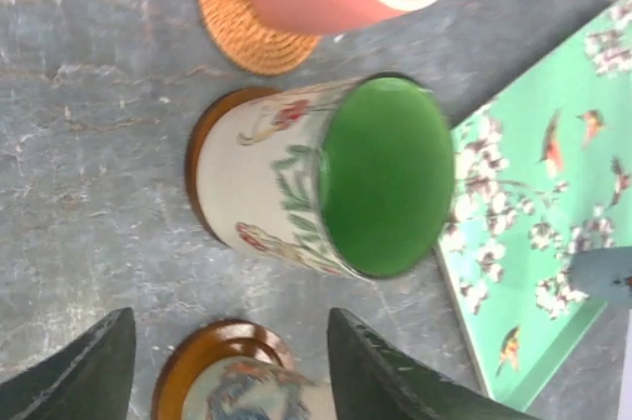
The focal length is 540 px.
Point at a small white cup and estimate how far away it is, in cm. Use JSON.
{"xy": [631, 279], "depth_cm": 54.0}
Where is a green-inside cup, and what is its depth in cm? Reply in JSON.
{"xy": [349, 176], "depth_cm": 29.3}
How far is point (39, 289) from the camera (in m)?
0.299
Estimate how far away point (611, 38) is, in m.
0.597
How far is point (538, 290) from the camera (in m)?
0.569
